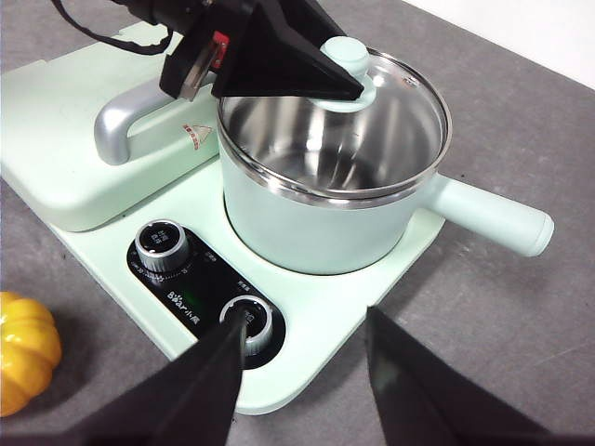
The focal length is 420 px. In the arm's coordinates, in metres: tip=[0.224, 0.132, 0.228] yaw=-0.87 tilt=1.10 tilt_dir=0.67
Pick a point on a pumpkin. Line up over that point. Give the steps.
Pumpkin: pixel (32, 350)
Spot straight below the gripper: below the image
Error right in the image ≈ -0.164 m
Error up in the image ≈ 0.056 m
Image right, in the arm's axes = (cos(yaw), sin(yaw)) = (cos(-0.87), sin(-0.87)) = (0.645, -0.764)
Image up, in the arm's axes = (-sin(yaw), cos(yaw)) = (0.764, 0.645)
Move = error right × image right + error up × image up = -0.164 × (0.645, -0.764) + 0.056 × (0.764, 0.645) = (-0.063, 0.161) m
New position = tip + move = (0.224, 0.132) + (-0.063, 0.161) = (0.161, 0.293) m
Length of the move = √((-0.063)² + 0.161²) = 0.173 m
Lined up before moving (within 0.02 m)? 0.173 ≥ 0.02, so no
